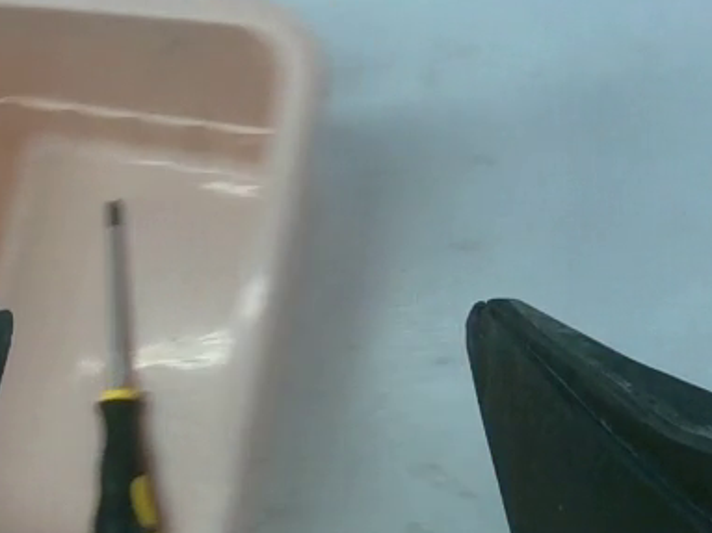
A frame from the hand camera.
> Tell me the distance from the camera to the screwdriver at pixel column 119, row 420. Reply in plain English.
The depth is 389 mm.
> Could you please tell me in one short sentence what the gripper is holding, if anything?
The gripper isn't holding anything.
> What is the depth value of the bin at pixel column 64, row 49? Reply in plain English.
It's about 318 mm away.
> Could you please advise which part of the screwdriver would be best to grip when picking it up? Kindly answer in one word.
Handle
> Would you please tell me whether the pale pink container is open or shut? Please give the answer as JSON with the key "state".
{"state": "open"}
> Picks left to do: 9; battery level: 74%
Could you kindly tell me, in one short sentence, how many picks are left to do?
There are 9 picks left to do.
